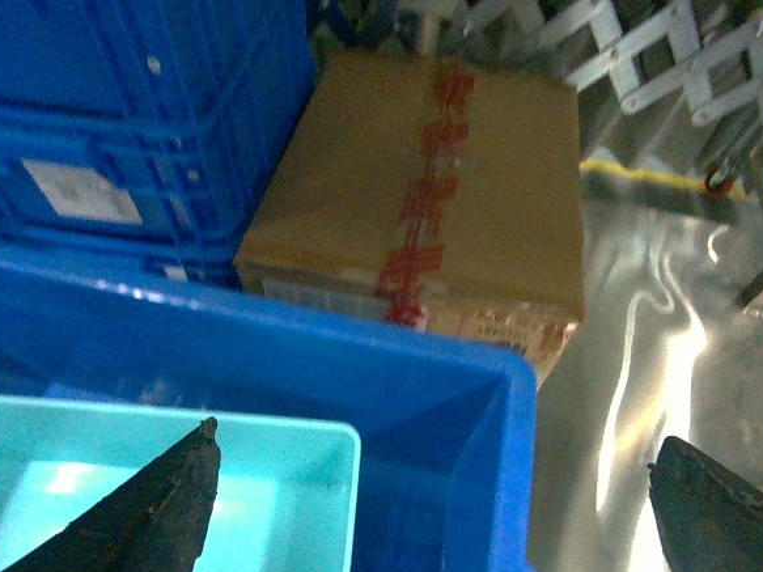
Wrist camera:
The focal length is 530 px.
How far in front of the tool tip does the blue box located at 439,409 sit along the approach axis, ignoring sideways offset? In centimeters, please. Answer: roughly 19.6 centimeters
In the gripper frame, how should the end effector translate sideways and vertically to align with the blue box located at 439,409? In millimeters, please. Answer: right 21 millimeters, then down 151 millimeters
